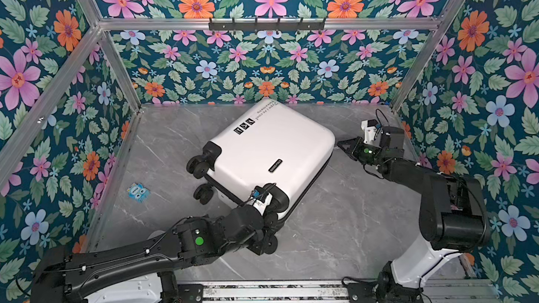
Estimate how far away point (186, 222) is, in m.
0.55
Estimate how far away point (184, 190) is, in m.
0.96
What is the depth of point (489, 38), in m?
0.78
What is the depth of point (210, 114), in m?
1.19
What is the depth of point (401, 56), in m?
1.07
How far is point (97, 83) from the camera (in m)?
0.98
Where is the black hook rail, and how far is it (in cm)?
(227, 24), 92.9 cm
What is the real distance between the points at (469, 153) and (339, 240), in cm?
49.4
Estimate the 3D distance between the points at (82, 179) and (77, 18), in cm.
52.6
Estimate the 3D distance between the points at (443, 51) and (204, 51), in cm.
87.0
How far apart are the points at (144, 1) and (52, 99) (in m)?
0.42
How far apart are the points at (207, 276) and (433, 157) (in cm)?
90.5
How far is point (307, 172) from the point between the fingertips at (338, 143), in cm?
23.8
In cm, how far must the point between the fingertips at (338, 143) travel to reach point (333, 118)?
25.0
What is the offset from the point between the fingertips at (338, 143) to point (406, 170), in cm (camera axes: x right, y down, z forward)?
6.6, 5.3, -30.6
